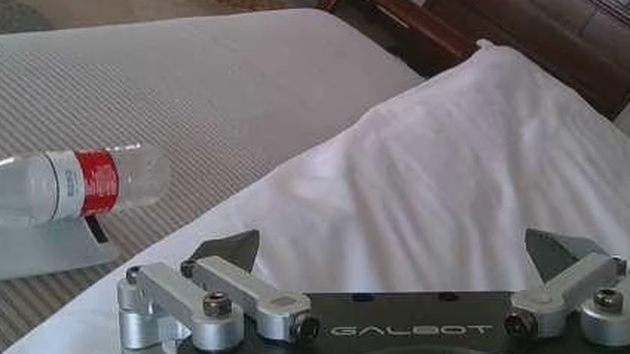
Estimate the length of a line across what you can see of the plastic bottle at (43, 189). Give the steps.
Real size ≈ 5.8 cm
Edges: (38, 154), (48, 220)
Size in pixels = √((48 - 38)² + (220 - 154)²) = 67 px
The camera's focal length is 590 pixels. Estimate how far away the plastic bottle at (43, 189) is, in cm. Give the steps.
Depth = focal length × real size / size in pixels = 590 × 5.8 / 67 = 51.1 cm
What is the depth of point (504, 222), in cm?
64.3
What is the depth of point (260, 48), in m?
1.170
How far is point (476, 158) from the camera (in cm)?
76.6
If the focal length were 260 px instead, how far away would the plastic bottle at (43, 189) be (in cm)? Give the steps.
Depth = focal length × real size / size in pixels = 260 × 5.8 / 67 = 22.5 cm
